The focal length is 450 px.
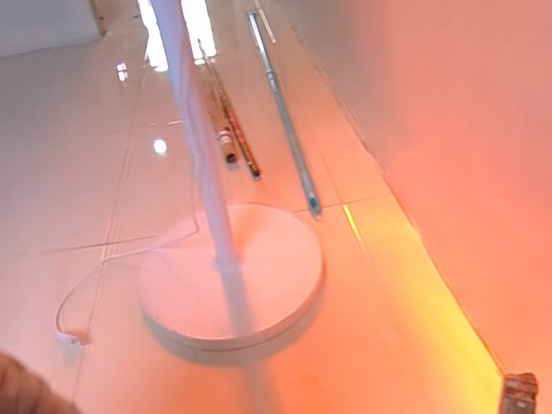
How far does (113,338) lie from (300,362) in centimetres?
32.2

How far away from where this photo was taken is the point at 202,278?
0.793 meters

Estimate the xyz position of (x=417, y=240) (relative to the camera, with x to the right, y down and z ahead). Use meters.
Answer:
(0.264, 0.063, 0.865)

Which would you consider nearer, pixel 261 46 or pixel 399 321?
pixel 399 321

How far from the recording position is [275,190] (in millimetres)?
1009

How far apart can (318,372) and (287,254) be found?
0.723 feet

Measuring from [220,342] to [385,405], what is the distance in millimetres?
266

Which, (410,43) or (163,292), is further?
(410,43)

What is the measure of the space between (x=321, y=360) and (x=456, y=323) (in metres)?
0.227

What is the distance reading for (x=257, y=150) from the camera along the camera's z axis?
1382 millimetres

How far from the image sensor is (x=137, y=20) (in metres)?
2.348

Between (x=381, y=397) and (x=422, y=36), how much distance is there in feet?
4.459

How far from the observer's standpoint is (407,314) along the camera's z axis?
76.3 centimetres

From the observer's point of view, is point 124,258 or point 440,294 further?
point 124,258

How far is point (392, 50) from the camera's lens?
5.567 feet

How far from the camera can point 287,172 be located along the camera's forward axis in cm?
101.4

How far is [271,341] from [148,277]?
273 millimetres

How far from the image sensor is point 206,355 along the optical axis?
0.711m

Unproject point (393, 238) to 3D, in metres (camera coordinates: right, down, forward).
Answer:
(0.221, 0.061, 0.871)

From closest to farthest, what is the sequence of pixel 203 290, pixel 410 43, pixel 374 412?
pixel 374 412 < pixel 203 290 < pixel 410 43

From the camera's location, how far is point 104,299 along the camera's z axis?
2.709 feet

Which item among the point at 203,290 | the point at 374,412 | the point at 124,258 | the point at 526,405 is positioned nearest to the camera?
the point at 526,405

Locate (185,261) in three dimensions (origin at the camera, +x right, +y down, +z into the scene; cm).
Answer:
(-17.0, 10.2, 83.5)
